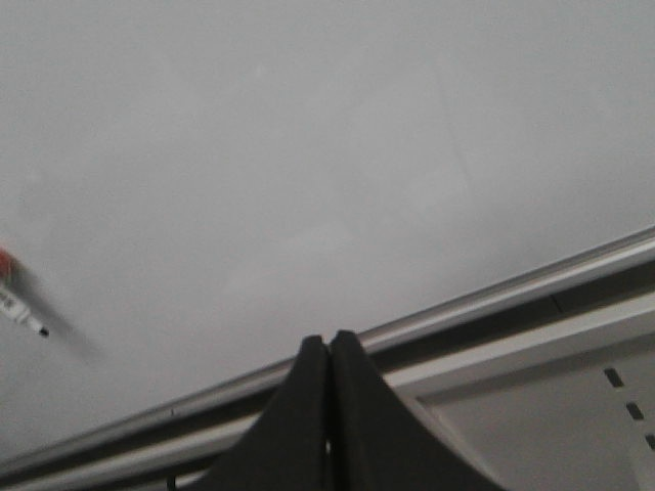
1. Which is nearer to the camera, would you say: the point at (52, 281) or the point at (514, 98)?
the point at (514, 98)
2. am i right that the point at (178, 319) is further from camera than the point at (464, 139)
(Y/N)
Y
3. Quick one: depth of the point at (446, 293)? Answer in cm. Roughly is fine. Don't use digits.
thirty-two centimetres
4. So how far is the point at (88, 159) from the point at (52, 281)? Answer in cm. Roughly is fine. Don't use digits.
twelve centimetres
5. depth from camera for the point at (548, 246)
Answer in cm. Roughly is fine. Don't use digits.
twenty-nine centimetres
6. Please verify whether the lens is less than 20 centimetres from the point at (88, 159). (Y/N)
N
7. If you stretched a string from the point at (514, 98) straight to the point at (548, 246), how long would it be? Answer in cm. Roughly is fine. Don't use digits.
nine centimetres
8. What's the length of the vector from the point at (464, 139) to the point at (178, 319)? Answer in cm. Roughly is fine. Don't use digits.
twenty-five centimetres
